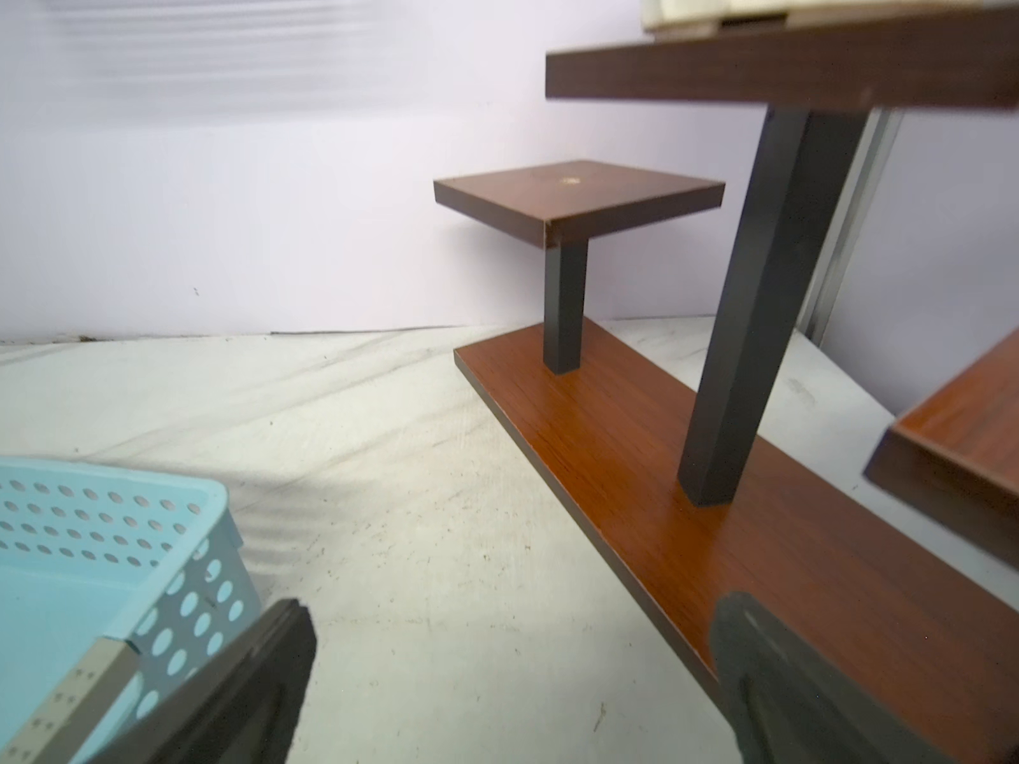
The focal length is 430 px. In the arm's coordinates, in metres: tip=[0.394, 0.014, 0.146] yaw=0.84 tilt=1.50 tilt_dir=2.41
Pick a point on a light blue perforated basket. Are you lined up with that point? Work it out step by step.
Light blue perforated basket: pixel (53, 555)
Spot straight below the gripper: below the picture
Offset right in the picture ≈ -0.264 m
Offset up in the picture ≈ 0.103 m
Picture right, in the arm's axes = (cos(yaw), sin(yaw)) = (cos(0.84), sin(0.84)) = (0.667, 0.745)
Picture up, in the arm's axes = (-sin(yaw), cos(yaw)) = (-0.745, 0.667)
Move = offset right × picture right + offset up × picture up = -0.264 × (0.667, 0.745) + 0.103 × (-0.745, 0.667) = (-0.253, -0.128) m
New position = tip + move = (0.394, 0.014) + (-0.253, -0.128) = (0.141, -0.114) m
Length of the move = √((-0.253)² + (-0.128)²) = 0.284 m
Lined up (within 0.02 m)? 0.284 ≥ 0.02, so no
